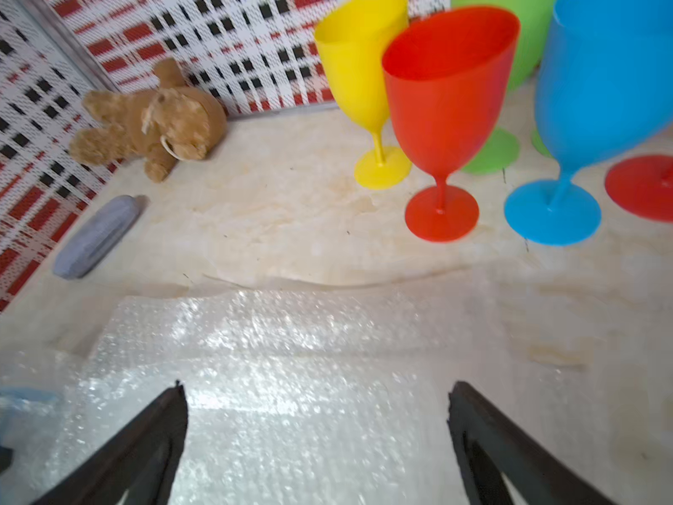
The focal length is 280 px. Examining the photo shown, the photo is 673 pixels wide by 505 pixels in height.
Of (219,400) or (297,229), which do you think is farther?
(297,229)

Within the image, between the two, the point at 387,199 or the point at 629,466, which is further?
the point at 387,199

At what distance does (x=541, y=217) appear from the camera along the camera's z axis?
0.952 ft

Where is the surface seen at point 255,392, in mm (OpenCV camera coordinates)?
(-75, 120, 257)

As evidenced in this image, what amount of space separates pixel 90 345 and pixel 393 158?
473 mm

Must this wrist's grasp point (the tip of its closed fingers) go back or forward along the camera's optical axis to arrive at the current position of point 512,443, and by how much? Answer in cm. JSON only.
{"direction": "back", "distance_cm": 2.3}

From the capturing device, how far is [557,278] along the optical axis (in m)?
0.261

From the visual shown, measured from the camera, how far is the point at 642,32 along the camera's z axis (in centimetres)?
19.1

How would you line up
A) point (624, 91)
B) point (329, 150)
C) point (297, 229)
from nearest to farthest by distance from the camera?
1. point (624, 91)
2. point (297, 229)
3. point (329, 150)

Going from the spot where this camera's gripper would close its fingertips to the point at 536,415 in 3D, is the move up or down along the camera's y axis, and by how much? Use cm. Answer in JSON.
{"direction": "down", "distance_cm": 5.9}

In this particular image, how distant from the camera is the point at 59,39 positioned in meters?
0.515

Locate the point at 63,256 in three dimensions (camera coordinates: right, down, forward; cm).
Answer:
(-43.8, 0.7, 41.7)

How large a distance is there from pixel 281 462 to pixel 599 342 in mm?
258

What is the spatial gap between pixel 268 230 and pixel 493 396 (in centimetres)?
29.4

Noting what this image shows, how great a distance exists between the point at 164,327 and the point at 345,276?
21.0 centimetres

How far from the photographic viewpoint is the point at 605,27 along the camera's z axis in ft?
0.650

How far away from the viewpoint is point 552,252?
10.76 inches

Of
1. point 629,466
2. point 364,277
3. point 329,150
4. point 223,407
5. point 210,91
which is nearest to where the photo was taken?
point 629,466

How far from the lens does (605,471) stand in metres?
0.195

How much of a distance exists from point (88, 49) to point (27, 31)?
93mm

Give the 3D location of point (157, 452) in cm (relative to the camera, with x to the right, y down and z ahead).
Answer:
(-5.2, 5.4, 7.8)

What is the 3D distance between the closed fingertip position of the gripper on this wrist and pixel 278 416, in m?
0.175

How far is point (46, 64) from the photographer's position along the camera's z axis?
1.690ft

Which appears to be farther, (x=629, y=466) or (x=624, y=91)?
(x=629, y=466)

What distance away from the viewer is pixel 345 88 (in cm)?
26.5

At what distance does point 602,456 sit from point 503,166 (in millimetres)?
254

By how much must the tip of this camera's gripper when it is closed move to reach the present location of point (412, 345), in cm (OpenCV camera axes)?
(7.3, 2.7, 16.1)
